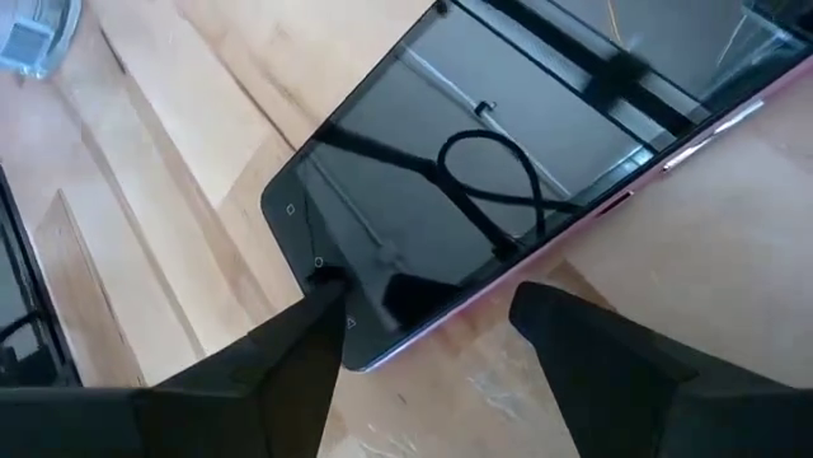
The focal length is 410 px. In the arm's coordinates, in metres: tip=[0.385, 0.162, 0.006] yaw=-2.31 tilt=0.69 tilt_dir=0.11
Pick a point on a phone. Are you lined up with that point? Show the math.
Phone: at (494, 178)
Where the gripper would land if lowered straight down: (452, 298)
Gap right in the picture ≈ 0.013 m
Gap up in the picture ≈ 0.031 m
Picture right, in the arm's axes = (cos(yaw), sin(yaw)) = (cos(-2.31), sin(-2.31)) = (-0.674, -0.739)
Picture up, in the arm's axes = (-sin(yaw), cos(yaw)) = (0.739, -0.674)
Move = gap right × picture right + gap up × picture up = 0.013 × (-0.674, -0.739) + 0.031 × (0.739, -0.674) = (0.014, -0.031) m
New position = tip + move = (0.385, 0.162) + (0.014, -0.031) = (0.399, 0.131) m
Distance to move = √(0.014² + (-0.031)²) = 0.034 m
Lined up (within 0.02 m)? 0.034 ≥ 0.02, so no
